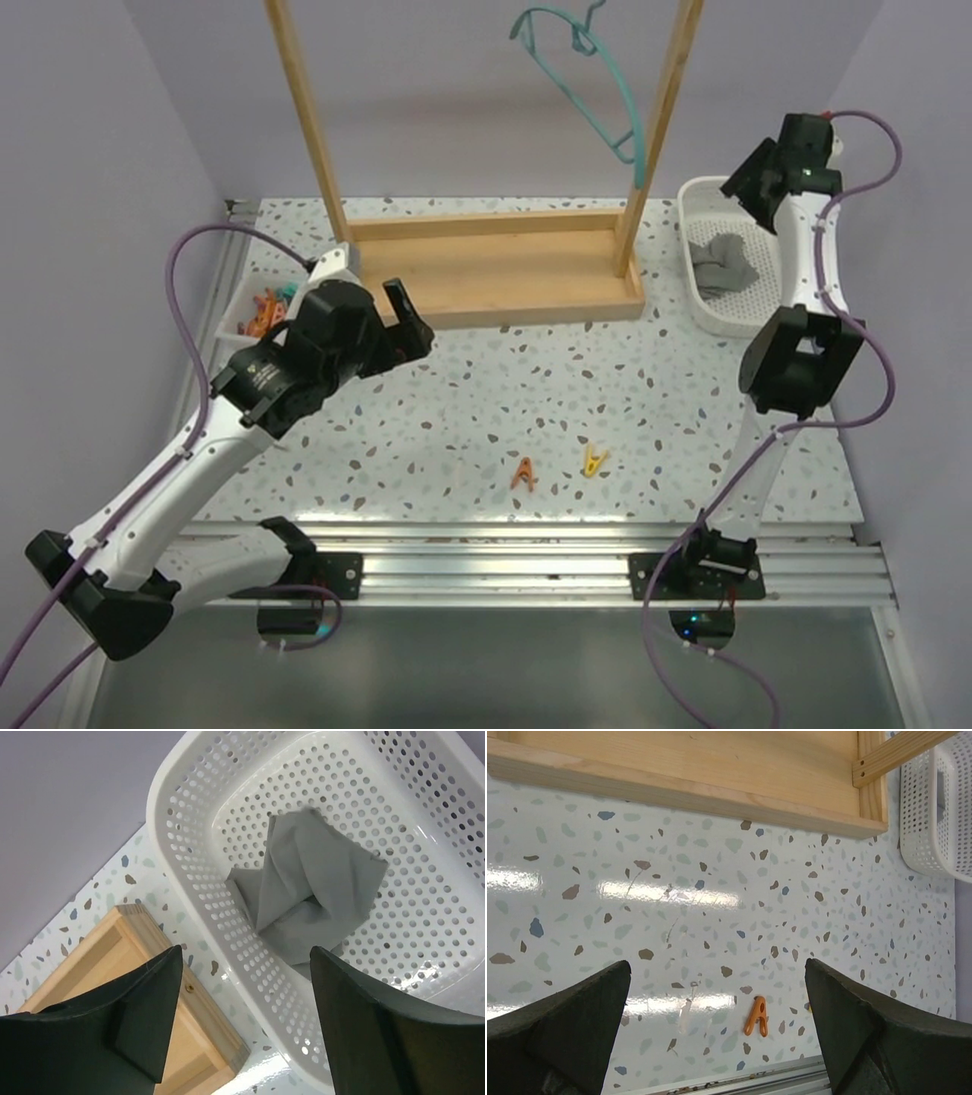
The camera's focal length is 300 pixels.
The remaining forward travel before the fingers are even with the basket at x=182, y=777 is 206 mm.
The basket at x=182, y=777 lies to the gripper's left.
